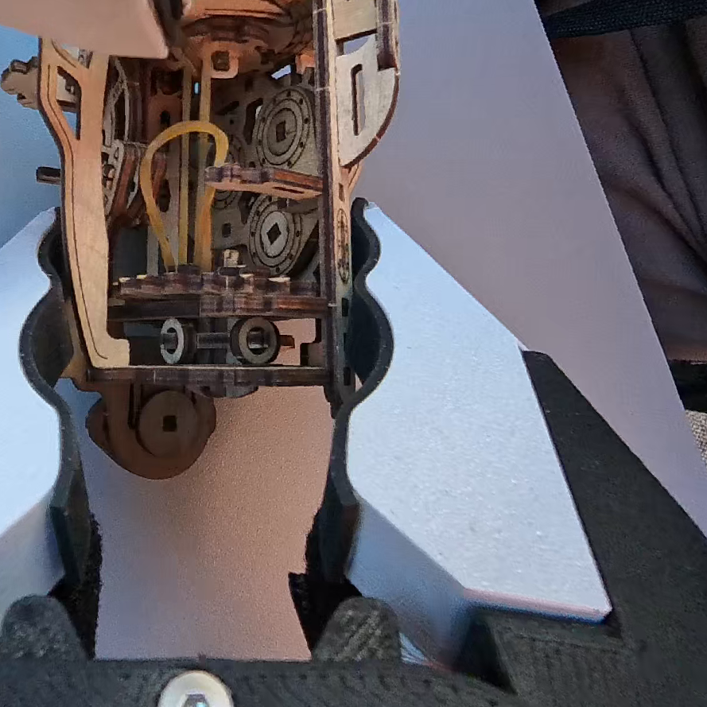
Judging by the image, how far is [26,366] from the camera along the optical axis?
8.3 cm

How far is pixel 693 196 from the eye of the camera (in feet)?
0.852

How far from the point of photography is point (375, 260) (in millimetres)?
115

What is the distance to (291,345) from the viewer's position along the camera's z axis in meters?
0.125

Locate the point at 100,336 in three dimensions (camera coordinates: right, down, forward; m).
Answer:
(-0.045, -0.003, 0.106)

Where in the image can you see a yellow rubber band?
(179,181)

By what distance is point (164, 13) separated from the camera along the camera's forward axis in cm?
9.1

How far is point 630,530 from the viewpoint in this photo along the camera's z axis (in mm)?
79

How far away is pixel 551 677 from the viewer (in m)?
0.065

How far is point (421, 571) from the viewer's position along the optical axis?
71mm
